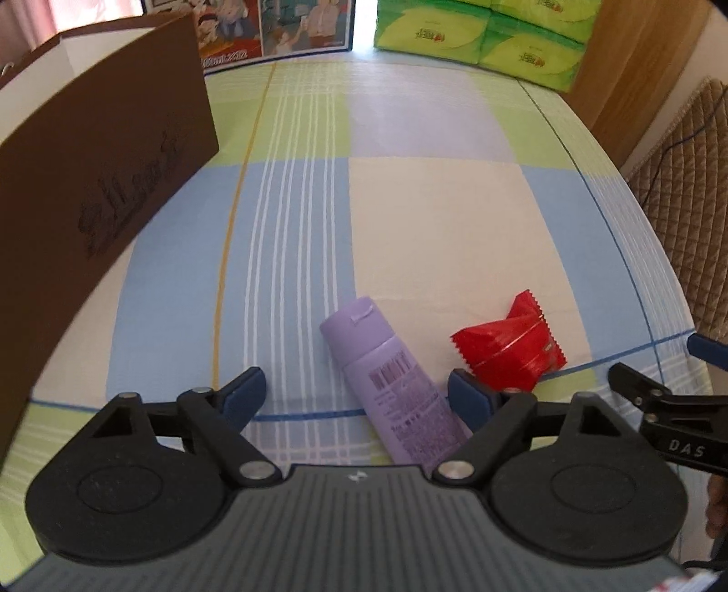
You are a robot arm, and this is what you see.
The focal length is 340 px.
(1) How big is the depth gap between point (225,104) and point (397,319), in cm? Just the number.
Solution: 7.9
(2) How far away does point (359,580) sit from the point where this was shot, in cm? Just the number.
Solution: 3.5
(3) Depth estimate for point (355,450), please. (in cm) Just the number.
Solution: 14.6
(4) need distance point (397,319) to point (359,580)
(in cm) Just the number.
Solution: 14.6
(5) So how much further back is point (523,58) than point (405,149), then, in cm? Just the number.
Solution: 5.9
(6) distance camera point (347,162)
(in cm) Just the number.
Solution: 22.7
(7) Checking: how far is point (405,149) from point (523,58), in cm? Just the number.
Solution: 24.0
